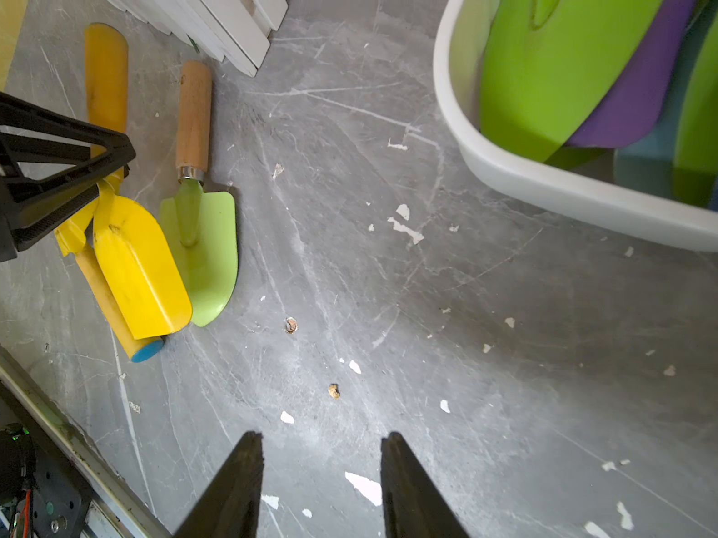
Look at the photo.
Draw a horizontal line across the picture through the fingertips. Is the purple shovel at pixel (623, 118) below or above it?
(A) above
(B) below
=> A
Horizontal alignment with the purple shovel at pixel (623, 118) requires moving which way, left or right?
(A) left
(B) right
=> B
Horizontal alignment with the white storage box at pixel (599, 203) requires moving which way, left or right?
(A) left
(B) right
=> B
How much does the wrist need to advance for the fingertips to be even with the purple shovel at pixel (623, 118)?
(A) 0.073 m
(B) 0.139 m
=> A
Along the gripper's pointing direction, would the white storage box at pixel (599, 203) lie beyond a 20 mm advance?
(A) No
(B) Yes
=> B
